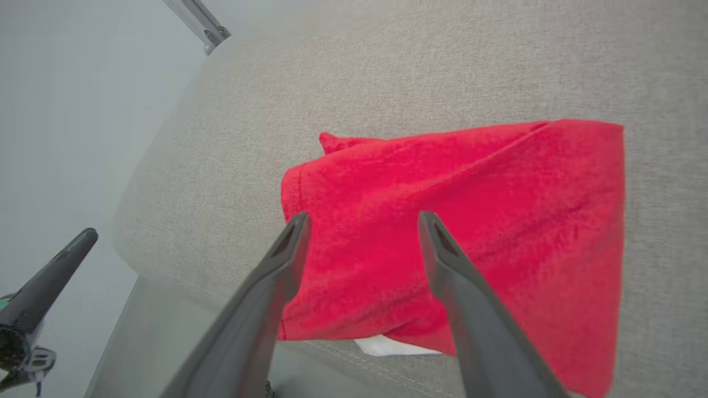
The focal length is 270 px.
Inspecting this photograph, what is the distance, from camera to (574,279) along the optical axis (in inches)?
5.48

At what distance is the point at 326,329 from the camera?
18.2 cm

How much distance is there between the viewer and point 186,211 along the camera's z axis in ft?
1.180

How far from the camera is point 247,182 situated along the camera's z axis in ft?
1.052

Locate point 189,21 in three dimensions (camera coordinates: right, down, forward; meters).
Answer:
(-0.548, -0.592, 0.897)

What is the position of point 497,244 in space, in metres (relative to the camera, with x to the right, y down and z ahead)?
(0.081, 0.027, 0.151)

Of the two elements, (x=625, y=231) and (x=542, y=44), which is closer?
(x=625, y=231)

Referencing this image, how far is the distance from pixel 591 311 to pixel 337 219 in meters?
0.155

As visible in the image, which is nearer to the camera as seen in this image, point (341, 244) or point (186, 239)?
point (341, 244)

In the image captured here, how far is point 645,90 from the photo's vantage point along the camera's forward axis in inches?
7.00

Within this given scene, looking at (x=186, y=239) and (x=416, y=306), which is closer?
(x=416, y=306)

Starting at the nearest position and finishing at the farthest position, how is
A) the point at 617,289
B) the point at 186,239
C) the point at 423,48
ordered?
1. the point at 617,289
2. the point at 423,48
3. the point at 186,239

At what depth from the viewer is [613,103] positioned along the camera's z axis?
184 millimetres

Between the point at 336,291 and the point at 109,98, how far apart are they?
2.905ft

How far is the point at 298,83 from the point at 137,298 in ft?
2.787

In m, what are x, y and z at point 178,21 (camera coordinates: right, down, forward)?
(-0.563, -0.571, 0.861)

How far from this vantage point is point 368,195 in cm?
19.4

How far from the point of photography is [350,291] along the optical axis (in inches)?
7.14

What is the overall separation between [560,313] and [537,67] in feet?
0.625

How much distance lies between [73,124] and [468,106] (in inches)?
35.00

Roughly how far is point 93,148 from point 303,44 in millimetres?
672

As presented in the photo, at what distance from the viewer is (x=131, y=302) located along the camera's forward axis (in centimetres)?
79.2

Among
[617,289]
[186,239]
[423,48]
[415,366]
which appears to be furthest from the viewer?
[186,239]
